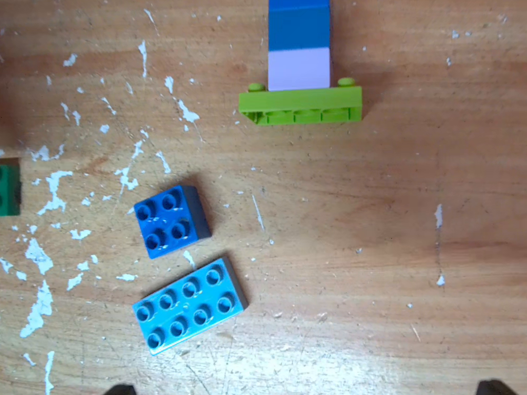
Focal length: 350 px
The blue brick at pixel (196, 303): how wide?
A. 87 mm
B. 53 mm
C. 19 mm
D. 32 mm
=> D
